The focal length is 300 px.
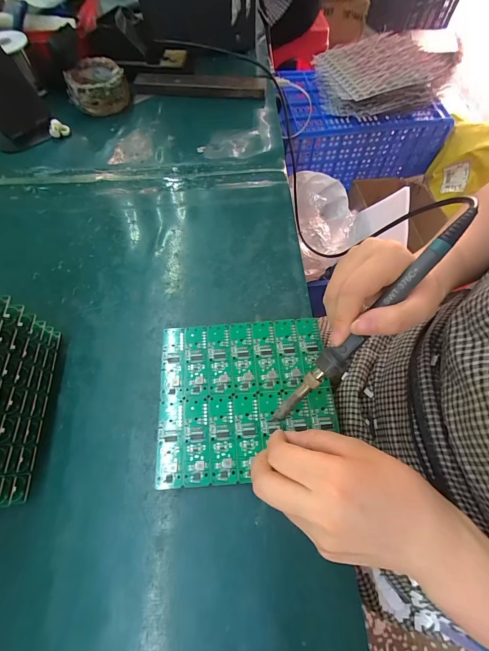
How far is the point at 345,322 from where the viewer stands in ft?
0.678

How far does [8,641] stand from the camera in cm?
20.4

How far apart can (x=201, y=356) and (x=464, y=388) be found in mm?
213

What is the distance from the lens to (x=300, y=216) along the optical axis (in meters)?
0.870

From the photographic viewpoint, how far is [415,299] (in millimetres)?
204

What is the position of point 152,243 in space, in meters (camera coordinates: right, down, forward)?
(-0.109, -0.097, 0.351)

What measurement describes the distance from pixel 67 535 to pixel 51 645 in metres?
0.063

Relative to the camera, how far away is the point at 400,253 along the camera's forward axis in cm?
20.4

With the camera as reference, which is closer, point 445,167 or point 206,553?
point 206,553

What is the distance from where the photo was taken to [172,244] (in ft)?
1.148

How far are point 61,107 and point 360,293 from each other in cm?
54.7

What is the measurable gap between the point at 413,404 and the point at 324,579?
0.182 meters

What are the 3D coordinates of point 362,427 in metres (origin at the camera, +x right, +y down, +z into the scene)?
(0.138, 0.120, 0.349)

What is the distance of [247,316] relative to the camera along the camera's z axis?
12.21 inches

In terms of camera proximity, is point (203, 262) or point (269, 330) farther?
point (203, 262)

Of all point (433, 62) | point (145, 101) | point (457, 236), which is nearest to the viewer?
point (457, 236)

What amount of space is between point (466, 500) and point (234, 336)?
0.246 metres

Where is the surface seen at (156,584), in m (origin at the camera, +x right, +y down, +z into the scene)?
(-0.064, 0.188, 0.216)

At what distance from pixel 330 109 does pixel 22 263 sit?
1061 mm

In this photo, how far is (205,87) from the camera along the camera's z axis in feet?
1.506

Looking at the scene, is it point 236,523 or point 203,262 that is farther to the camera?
point 203,262

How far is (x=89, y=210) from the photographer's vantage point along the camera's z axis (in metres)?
0.367

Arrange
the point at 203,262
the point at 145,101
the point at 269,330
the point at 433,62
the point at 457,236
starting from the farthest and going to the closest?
the point at 433,62, the point at 145,101, the point at 203,262, the point at 269,330, the point at 457,236
